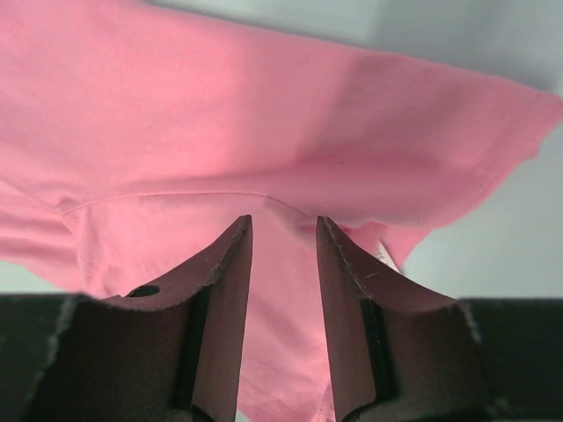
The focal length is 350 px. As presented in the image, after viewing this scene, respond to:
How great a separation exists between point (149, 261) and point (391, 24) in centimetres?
19.4

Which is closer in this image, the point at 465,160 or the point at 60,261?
the point at 465,160

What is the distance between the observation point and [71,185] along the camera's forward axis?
8.60 inches

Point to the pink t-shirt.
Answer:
(220, 115)

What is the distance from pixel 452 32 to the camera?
14.3 centimetres

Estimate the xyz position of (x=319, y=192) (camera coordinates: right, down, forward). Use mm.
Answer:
(16, -10, 165)

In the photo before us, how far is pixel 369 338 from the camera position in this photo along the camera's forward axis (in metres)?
0.062

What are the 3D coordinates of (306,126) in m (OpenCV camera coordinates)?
(0.010, -0.042, 0.168)

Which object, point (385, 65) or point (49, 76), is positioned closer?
point (385, 65)

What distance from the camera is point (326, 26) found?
0.508ft

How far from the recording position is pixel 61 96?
0.644 ft

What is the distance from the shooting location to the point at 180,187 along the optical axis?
197 millimetres

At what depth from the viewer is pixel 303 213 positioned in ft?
0.555

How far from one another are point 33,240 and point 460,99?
0.293 m

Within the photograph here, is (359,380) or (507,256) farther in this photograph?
(507,256)

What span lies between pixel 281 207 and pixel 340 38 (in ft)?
0.273

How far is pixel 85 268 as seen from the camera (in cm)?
23.3
